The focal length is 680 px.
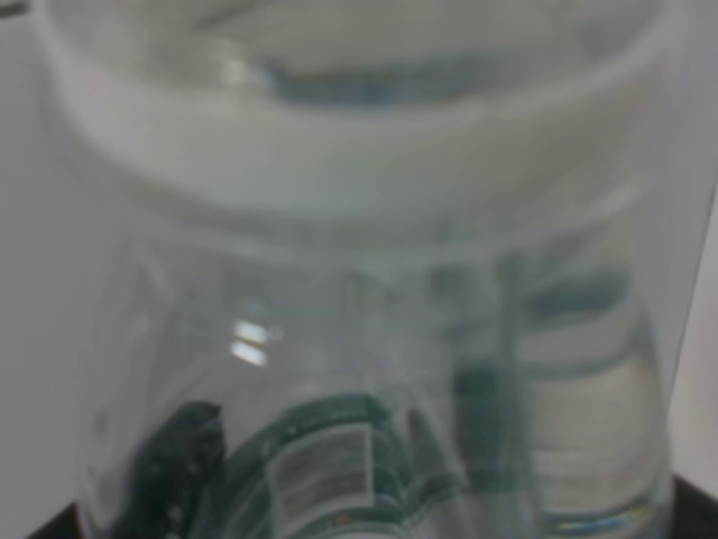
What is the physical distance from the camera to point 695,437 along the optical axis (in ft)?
1.239

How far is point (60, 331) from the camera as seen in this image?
260 mm

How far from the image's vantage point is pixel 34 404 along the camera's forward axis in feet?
0.861

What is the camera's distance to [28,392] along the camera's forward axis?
262 mm

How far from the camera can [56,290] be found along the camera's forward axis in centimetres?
25.7

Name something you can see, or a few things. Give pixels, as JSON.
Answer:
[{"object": "bottle", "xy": [359, 338]}]
